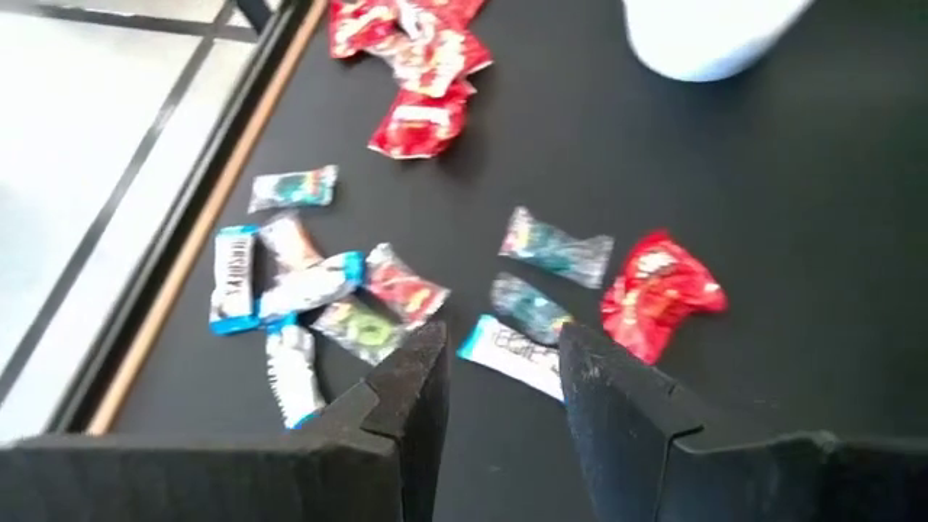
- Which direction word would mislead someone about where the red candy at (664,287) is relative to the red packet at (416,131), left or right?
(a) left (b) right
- a
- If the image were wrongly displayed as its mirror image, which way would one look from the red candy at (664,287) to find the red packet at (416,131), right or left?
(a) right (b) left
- a
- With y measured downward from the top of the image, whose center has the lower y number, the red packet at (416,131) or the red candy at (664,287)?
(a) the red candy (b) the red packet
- b
